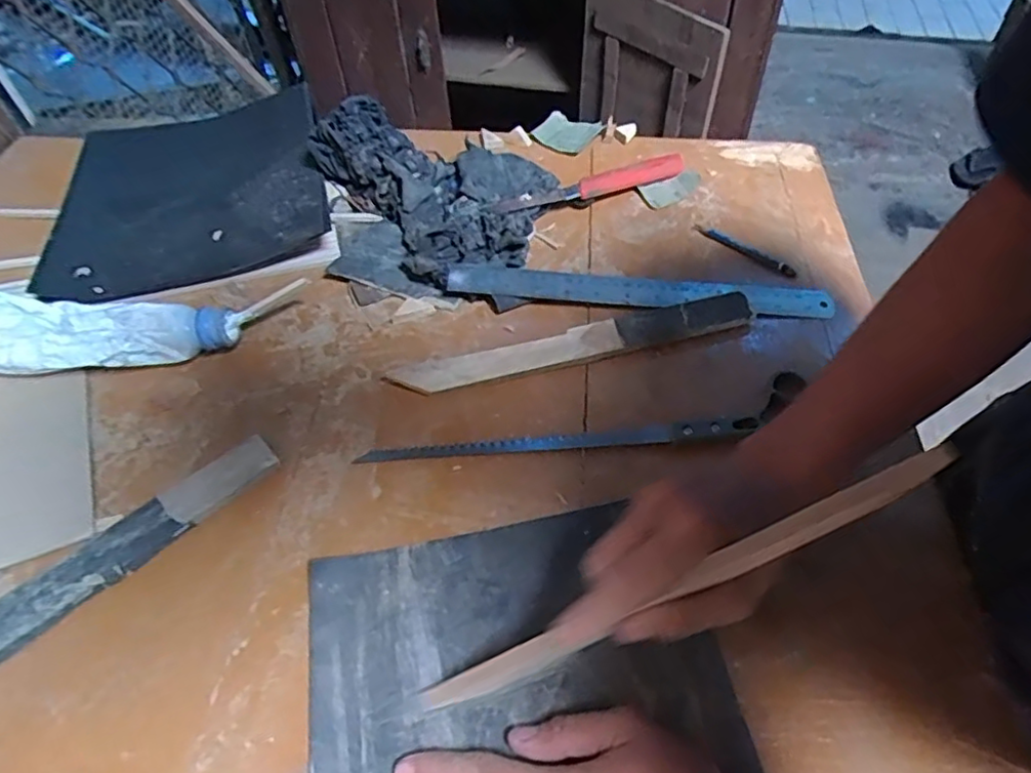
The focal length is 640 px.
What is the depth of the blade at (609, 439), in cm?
45.7
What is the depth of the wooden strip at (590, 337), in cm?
51.0
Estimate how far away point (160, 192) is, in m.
0.590
